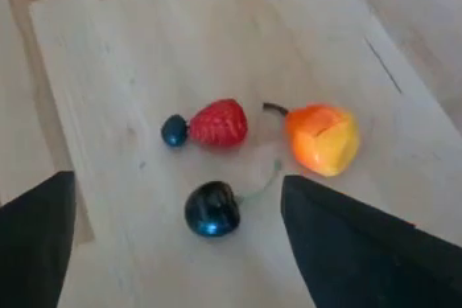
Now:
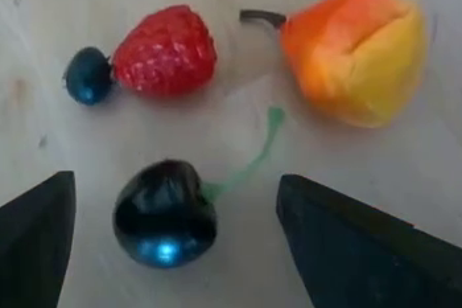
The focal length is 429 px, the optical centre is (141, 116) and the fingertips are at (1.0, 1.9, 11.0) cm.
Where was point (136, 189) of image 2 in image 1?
[198, 194]
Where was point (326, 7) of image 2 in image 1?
[307, 111]
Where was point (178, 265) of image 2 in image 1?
[218, 235]
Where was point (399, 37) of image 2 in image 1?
[340, 132]
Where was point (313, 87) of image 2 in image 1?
[298, 152]
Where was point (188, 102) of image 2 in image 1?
[229, 151]
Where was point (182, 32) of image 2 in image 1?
[231, 114]
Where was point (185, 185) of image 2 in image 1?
[226, 195]
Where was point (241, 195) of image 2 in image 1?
[255, 204]
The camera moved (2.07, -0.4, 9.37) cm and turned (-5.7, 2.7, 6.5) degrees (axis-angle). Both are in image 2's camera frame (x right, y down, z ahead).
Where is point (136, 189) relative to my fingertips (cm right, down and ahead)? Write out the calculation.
Match in image 1: (198, 194)
Lens distortion: small
With the camera's turn undone = (198, 194) rotated by (5.7, -2.7, -6.5) degrees = (183, 145)
Shift in x = 183 - 136 = 47 px
Pixels from centre = 183 - 141 = 42 px
Depth = (focal length * move right - pixels from centre * move ahead) / shift = (429 * 2.07 - 42 * 9.37) / 47 = (888.03 - 393.54) / 47 = 494.49 / 47 = 10.5 cm
Right of the camera = (x - centre x) * depth / focal length = (136 - 141) * 10.5 / 429 = -0.1 cm
Down from the camera = (y - centre y) * depth / focal length = (189 - 116) * 10.5 / 429 = 1.8 cm
From the fingertips = (right, down, depth) - fingertips = (-0.1, 1.8, 10.5) - (1.0, 1.9, 11.0) = (-1.1, -0.1, -0.5) cm
Is that point where the fingertips would close? yes
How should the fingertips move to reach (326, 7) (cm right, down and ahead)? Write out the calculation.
Match in image 1: (307, 111)
Lens distortion: small
With the camera's turn undone = (307, 111) rotated by (5.7, -2.7, -6.5) degrees = (281, 51)
Shift in x = 281 - 326 = -45 px
Pixels from centre = 281 - 141 = 140 px
Depth = (focal length * move right - pixels from centre * move ahead) / shift = (429 * 2.07 - 140 * 9.37) / (-45) = (888.03 - 1311.8) / (-45) = -423.77 / (-45) = 9.4 cm
Right of the camera = (x - centre x) * depth / focal length = (326 - 141) * 9.4 / 429 = 4.1 cm
Down from the camera = (y - centre y) * depth / focal length = (7 - 116) * 9.4 / 429 = -2.4 cm
From the fingertips = (right, down, depth) - fingertips = (4.1, -2.4, 9.4) - (1.0, 1.9, 11.0) = (3.1, -4.3, -1.6) cm
Is that point where the fingertips would close? no
